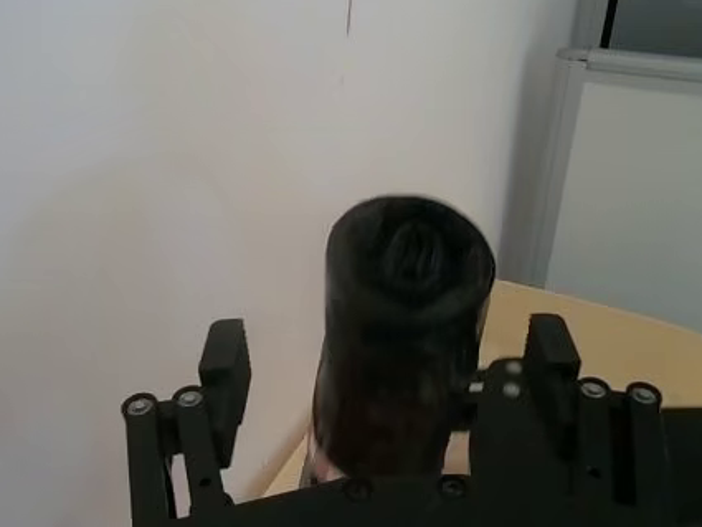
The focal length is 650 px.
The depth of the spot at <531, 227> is 77.7 cm.
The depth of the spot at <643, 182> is 69.6 cm.
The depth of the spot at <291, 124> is 30.8 cm.
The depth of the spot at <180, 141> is 24.4 cm.
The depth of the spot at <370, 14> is 34.6 cm.
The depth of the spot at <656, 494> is 13.6 cm.
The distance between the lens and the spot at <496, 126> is 64.3 cm.
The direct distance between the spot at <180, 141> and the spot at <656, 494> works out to 19.3 cm.
